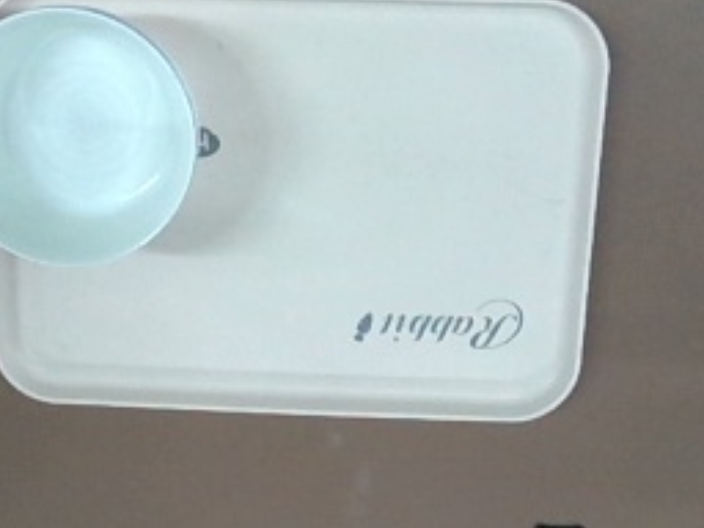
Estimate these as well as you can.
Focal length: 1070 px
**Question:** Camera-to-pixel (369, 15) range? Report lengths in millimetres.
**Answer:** The depth is 510 mm.

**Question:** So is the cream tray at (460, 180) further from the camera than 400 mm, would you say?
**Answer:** Yes.

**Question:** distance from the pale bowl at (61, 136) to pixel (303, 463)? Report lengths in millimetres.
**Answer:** Best guess: 219 mm.

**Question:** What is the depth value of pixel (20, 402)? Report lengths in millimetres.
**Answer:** 575 mm, roughly.

